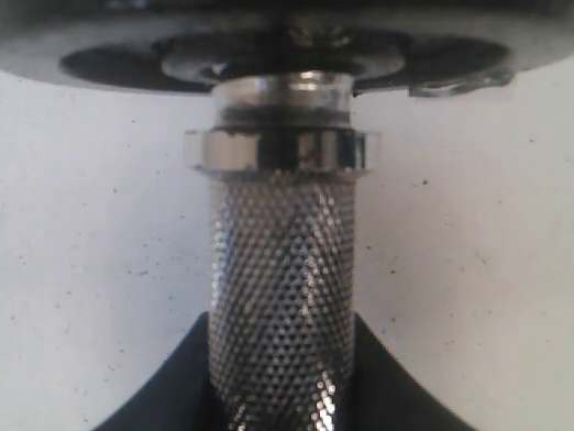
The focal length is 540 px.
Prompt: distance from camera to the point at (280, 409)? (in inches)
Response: About 3.1 in.

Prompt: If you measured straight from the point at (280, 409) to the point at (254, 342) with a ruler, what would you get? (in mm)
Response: About 10 mm.

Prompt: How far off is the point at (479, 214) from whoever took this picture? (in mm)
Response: About 149 mm.

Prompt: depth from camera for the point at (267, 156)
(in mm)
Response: About 72 mm.

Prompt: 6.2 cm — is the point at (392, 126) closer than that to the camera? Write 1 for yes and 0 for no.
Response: 0

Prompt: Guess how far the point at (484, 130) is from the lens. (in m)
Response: About 0.150 m.

